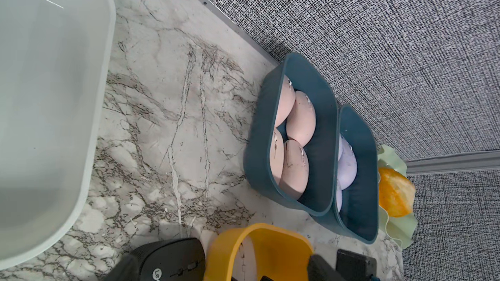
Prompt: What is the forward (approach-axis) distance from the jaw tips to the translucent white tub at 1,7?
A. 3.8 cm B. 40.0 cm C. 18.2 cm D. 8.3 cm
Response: C

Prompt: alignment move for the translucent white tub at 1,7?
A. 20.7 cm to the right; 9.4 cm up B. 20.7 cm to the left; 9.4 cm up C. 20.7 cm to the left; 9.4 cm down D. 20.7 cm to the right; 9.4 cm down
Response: B

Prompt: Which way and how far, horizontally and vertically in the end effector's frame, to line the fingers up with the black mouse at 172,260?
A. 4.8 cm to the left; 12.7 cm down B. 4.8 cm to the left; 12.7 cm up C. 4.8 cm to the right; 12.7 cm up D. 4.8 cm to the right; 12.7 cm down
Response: A

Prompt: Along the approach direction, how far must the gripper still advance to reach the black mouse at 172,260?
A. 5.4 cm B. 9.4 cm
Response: B

